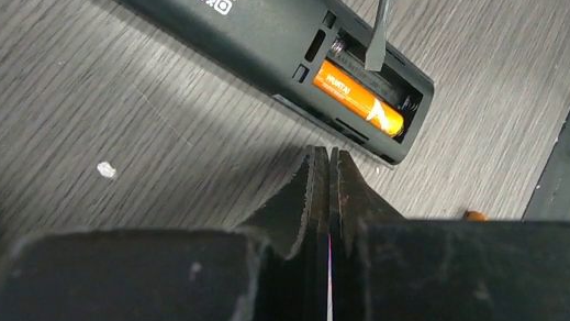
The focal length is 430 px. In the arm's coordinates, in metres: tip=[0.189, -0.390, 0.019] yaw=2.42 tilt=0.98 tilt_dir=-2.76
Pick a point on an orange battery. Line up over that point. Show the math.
Orange battery: at (332, 80)
Spot straight below the gripper: (317, 154)
Offset right in the image ≈ -0.003 m
Offset up in the image ≈ 0.026 m
Image right, in the arm's axes = (cos(yaw), sin(yaw)) = (cos(2.42), sin(2.42)) = (-0.751, 0.661)
Image up, in the arm's axes = (-sin(yaw), cos(yaw)) = (-0.661, -0.751)
Move = offset right · image right + offset up · image up = -0.003 · (-0.751, 0.661) + 0.026 · (-0.661, -0.751) = (-0.015, -0.022) m
Goal = tip + move = (0.189, -0.390) + (-0.015, -0.022) = (0.174, -0.412) m
Length of the move = √((-0.015)² + (-0.022)²) = 0.027 m
Lined up to begin with (within 0.02 m)? 0.027 ≥ 0.02, so no
